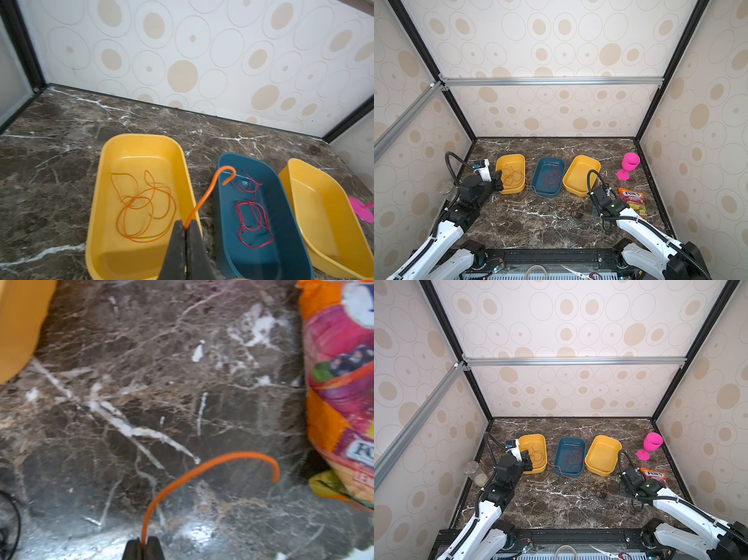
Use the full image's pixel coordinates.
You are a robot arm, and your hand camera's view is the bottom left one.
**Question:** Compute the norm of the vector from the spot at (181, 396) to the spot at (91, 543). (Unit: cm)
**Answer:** Roughly 10.7 cm in a straight line.

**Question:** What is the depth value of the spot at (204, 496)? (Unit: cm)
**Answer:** It's 15.8 cm away.

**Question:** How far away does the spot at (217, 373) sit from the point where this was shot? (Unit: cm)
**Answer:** I'd estimate 16.2 cm.

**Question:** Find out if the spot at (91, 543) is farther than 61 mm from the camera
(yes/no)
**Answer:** yes

